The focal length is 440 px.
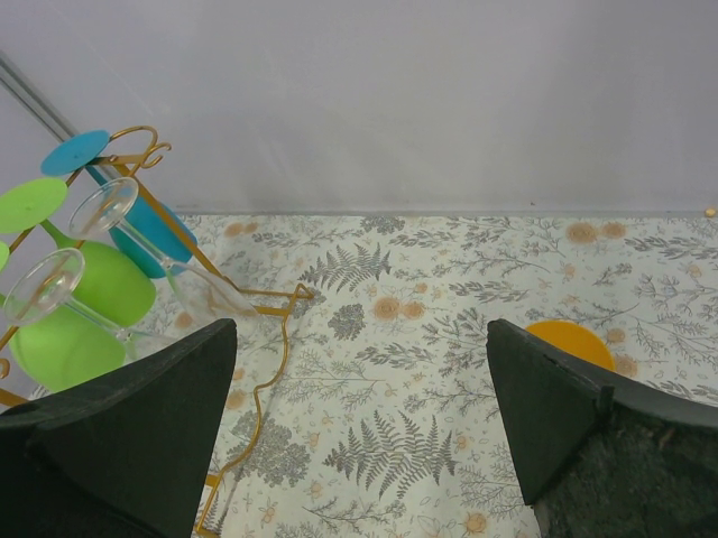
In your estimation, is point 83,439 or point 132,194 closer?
point 83,439

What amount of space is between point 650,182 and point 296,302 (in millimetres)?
527

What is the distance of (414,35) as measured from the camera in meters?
0.507

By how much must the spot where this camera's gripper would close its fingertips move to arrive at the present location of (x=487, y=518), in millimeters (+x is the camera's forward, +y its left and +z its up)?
(294, -128, -231)

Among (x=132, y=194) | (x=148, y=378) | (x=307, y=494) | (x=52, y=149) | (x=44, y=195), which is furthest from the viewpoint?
(x=52, y=149)

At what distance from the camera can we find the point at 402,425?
0.529 m

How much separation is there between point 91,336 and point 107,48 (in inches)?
18.44

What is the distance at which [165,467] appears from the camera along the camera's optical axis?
9.6cm

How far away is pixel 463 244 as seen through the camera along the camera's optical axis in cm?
66.5

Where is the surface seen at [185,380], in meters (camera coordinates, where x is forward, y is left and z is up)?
(0.108, 0.044, -0.026)

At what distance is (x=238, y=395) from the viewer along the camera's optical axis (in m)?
0.627

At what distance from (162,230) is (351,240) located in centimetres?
31.5

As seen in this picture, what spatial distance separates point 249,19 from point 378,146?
23.8 centimetres

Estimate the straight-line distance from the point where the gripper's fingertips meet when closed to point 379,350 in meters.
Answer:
0.459

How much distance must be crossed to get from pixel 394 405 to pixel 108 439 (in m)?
0.497

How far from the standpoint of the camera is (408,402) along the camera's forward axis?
21.36 inches

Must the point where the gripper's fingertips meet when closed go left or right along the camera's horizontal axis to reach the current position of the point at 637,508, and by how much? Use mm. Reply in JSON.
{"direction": "right", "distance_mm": 44}

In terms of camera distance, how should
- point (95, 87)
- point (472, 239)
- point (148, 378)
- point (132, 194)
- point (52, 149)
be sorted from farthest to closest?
point (52, 149)
point (95, 87)
point (472, 239)
point (132, 194)
point (148, 378)

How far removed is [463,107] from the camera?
0.564 metres

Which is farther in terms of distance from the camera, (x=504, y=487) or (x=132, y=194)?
(x=504, y=487)

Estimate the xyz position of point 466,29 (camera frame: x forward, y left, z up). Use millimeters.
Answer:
(485, -115, 273)

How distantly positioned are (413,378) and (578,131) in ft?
1.227

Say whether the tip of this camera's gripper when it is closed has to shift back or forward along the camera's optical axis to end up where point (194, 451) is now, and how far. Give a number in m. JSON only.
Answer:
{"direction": "back", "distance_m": 0.037}

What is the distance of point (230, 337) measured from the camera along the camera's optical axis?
0.143m

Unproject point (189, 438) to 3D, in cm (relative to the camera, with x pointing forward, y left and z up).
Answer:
(10.9, 4.4, -4.1)

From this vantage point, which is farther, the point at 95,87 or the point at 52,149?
the point at 52,149

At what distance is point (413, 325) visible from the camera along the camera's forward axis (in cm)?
60.7
